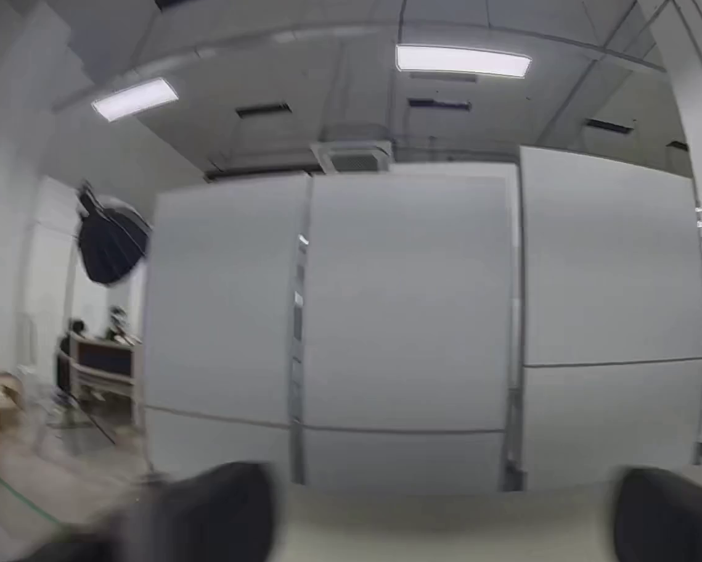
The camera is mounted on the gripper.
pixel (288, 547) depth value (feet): 2.4
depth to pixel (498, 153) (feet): 25.3
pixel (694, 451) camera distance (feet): 3.6
